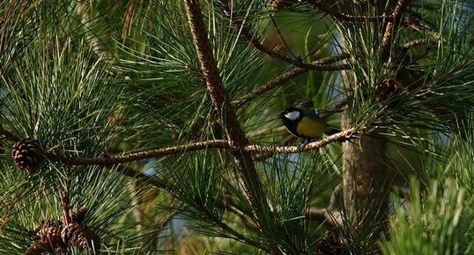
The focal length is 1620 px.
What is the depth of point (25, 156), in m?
2.795
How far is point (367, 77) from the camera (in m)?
2.723
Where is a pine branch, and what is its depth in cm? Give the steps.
Position in the image: (191, 149)
Endpoints: (51, 160), (352, 133)
Size in pixels = √((352 − 51)² + (160 − 133)²) = 302 px
Physical size ≈ 54.1 cm
Distance from the camera = focal length × physical size ÷ size in pixels = 1620 × 54.1 ÷ 302 = 290.2 cm
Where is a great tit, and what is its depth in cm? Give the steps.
Position in the image: (306, 121)
Endpoints: (281, 112), (336, 131)
Size in pixels = √((336 − 281)² + (131 − 112)²) = 58 px
Physical size ≈ 11.8 cm
Distance from the camera = focal length × physical size ÷ size in pixels = 1620 × 11.8 ÷ 58 = 329.6 cm
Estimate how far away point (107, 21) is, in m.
3.579
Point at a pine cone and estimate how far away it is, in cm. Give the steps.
Position in the image: (79, 236)
Endpoints: (62, 231), (99, 243)
Size in pixels = √((99 − 62)² + (243 − 231)²) = 39 px
Physical size ≈ 7.1 cm
Distance from the camera = focal length × physical size ÷ size in pixels = 1620 × 7.1 ÷ 39 = 294.9 cm
